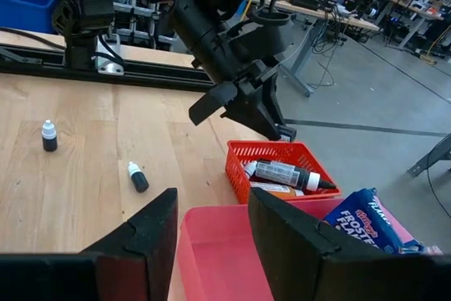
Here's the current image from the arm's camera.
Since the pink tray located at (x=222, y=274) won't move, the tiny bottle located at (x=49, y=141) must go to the right in the image to meet it.
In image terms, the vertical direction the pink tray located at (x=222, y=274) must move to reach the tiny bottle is up.
